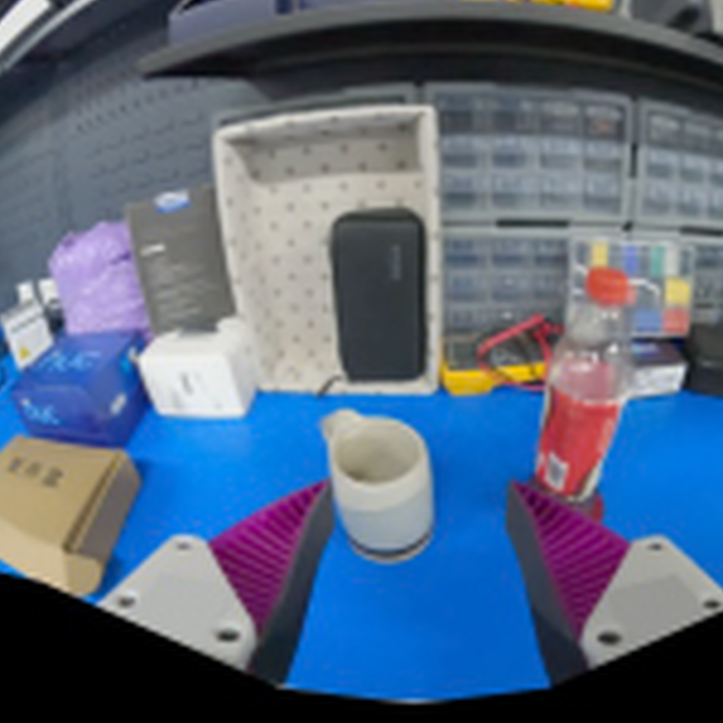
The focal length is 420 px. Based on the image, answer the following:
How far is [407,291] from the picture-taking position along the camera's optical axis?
0.466 m

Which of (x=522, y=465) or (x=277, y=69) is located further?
(x=277, y=69)

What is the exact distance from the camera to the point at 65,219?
0.774 m

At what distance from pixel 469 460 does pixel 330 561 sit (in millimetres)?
181

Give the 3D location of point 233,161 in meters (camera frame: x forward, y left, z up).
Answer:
(0.432, 0.155, 0.225)

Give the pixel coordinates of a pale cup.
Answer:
(378, 484)

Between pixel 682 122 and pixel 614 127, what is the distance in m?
0.111

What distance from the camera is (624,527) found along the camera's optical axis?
31.2 cm

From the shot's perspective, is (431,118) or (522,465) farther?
(522,465)

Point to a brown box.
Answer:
[55,508]

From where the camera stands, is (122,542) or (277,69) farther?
(277,69)

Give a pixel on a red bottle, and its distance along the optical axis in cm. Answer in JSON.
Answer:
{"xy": [585, 412], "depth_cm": 25.3}

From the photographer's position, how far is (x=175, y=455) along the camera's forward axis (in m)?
0.475

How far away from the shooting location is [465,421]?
0.483 meters

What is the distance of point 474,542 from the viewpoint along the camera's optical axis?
33.8cm

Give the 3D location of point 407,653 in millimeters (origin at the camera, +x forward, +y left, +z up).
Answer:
(257, -25, -220)

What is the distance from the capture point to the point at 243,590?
3.34 inches

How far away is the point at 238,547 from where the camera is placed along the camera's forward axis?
0.340 feet

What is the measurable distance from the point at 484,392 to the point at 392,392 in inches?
4.63

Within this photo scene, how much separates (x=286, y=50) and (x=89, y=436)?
557 millimetres
